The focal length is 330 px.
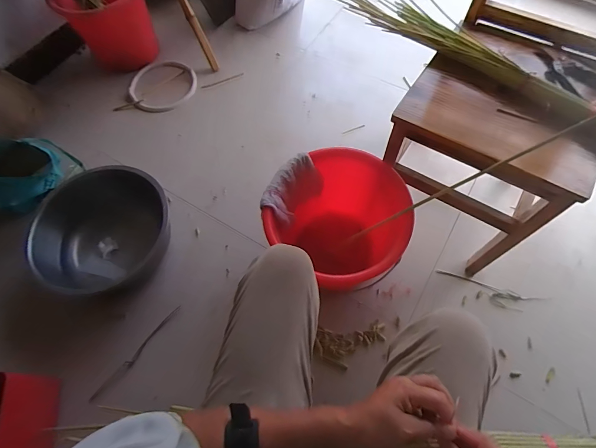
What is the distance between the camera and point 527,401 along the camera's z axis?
843mm

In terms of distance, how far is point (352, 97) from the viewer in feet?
4.354

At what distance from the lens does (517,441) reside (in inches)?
15.94

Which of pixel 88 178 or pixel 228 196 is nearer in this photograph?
pixel 88 178

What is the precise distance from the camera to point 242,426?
0.370 metres

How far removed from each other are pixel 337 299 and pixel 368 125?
2.370 ft

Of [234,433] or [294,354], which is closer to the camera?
[234,433]

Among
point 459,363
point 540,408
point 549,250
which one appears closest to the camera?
point 459,363

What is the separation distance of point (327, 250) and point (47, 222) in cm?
81.8

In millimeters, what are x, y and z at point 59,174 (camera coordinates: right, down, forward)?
(-854, -176, 1197)

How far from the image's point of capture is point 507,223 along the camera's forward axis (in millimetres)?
746

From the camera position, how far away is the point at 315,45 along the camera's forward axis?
4.596ft

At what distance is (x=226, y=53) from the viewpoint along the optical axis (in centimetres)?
147.2

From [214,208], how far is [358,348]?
0.644m

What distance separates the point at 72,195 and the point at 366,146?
40.04 inches

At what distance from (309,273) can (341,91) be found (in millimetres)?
995

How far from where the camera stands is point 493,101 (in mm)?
690

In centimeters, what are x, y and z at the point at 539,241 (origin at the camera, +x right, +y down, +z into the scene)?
(71.4, 5.1, 98.9)

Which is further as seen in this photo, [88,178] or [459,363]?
[88,178]

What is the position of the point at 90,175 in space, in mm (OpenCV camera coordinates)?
(-625, -145, 1008)

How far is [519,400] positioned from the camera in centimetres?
84.6

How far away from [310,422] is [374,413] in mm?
75

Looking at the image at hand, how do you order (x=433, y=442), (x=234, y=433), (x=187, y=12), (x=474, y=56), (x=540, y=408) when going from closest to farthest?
(x=234, y=433)
(x=433, y=442)
(x=474, y=56)
(x=540, y=408)
(x=187, y=12)
